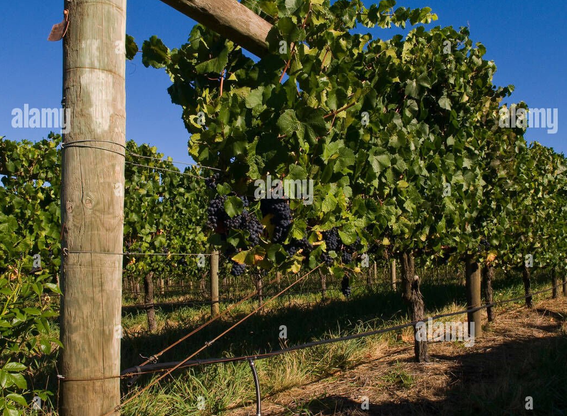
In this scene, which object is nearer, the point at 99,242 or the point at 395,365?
the point at 99,242

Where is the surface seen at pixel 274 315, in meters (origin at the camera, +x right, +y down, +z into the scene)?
(-0.18, 2.18, 8.23)

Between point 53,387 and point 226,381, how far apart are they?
169 centimetres

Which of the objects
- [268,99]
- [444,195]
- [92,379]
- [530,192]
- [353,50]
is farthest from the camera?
[530,192]

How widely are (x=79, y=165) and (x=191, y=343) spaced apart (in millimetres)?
4747

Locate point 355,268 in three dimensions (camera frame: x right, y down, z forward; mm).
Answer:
(576, 483, 3251)

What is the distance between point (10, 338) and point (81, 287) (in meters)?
0.64

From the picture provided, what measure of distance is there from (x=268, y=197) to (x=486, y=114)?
16.4 feet

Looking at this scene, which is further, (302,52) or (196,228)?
(196,228)

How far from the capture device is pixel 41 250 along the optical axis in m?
6.19

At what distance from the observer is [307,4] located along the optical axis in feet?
9.66

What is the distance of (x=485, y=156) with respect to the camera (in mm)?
6346

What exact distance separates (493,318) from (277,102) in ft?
24.0

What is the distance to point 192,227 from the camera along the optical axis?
30.7ft

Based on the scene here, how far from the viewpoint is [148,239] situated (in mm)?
8109

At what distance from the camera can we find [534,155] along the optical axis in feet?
29.0

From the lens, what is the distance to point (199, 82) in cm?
296

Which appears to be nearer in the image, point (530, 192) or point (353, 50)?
point (353, 50)

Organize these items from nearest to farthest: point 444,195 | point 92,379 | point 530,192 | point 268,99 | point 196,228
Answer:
point 92,379
point 268,99
point 444,195
point 530,192
point 196,228

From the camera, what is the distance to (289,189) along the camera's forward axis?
2628 millimetres

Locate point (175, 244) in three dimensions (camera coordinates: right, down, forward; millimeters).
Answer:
(-2324, 788, 8809)

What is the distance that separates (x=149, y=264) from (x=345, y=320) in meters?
4.08

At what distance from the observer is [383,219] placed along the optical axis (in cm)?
367
